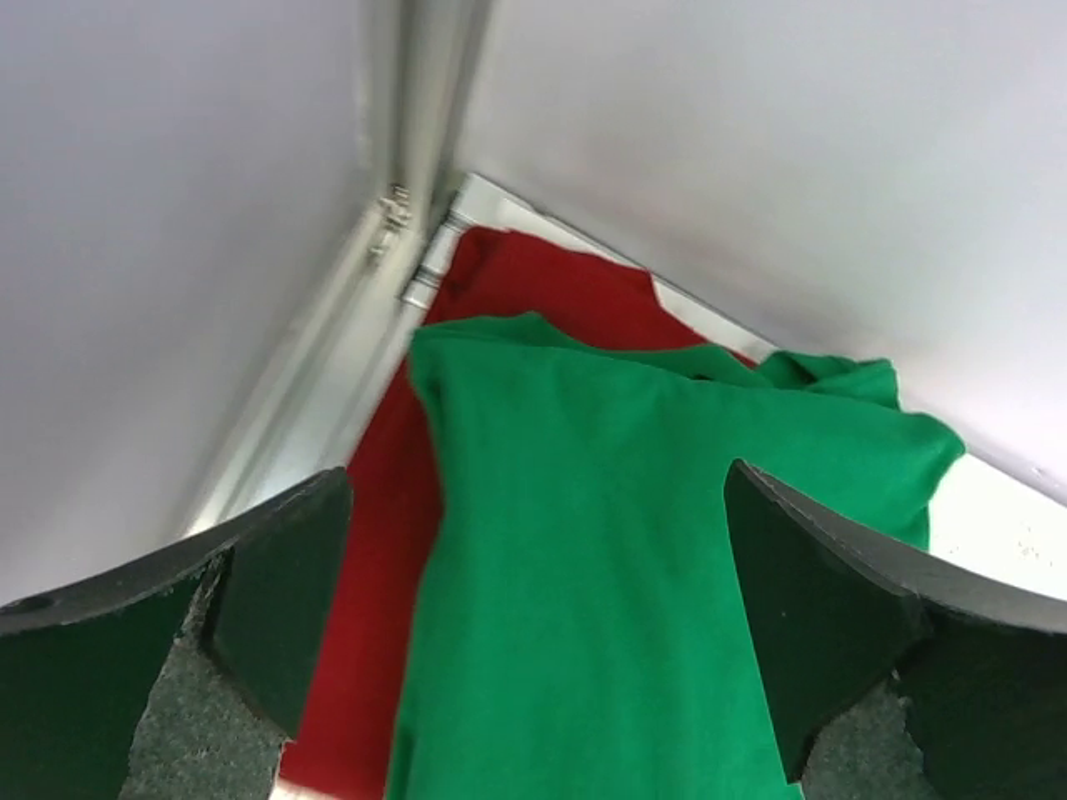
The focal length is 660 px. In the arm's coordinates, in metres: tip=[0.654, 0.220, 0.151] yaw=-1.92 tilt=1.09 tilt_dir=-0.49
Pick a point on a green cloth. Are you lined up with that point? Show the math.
Green cloth: pixel (584, 659)
Spot straight below the gripper: (486, 498)
Error right in the picture ≈ 0.035 m
Error up in the picture ≈ -0.053 m
Picture right, in the arm's axes = (cos(yaw), sin(yaw)) = (cos(-1.92), sin(-1.92)) = (-0.342, -0.940)
Picture up, in the arm's axes = (-sin(yaw), cos(yaw)) = (0.940, -0.342)
Move = error right × picture right + error up × picture up = 0.035 × (-0.342, -0.940) + (-0.053) × (0.940, -0.342) = (-0.062, -0.015) m
Goal = tip + move = (0.654, 0.220) + (-0.062, -0.015) = (0.592, 0.205) m
Distance to move = √((-0.062)² + (-0.015)²) = 0.064 m
Lined up (within 0.02 m)? 0.064 ≥ 0.02, so no
